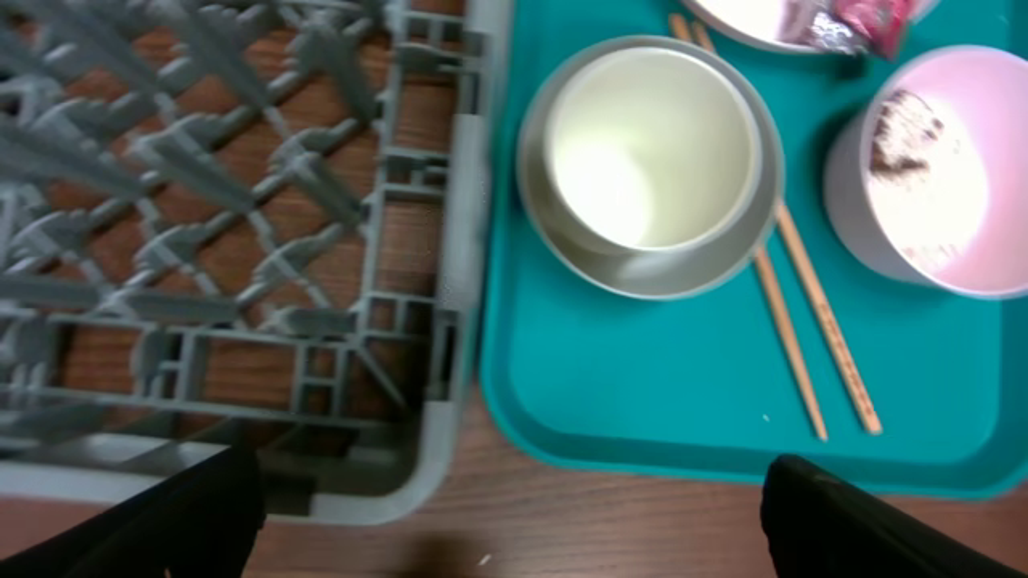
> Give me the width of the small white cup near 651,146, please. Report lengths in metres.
Maybe 0.078 metres.
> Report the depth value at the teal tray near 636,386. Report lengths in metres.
It's roughly 0.271 metres from the lens.
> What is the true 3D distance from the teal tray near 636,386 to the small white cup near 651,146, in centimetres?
Around 12.9 centimetres.
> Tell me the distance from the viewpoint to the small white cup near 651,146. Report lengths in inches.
Its depth is about 7.6 inches.
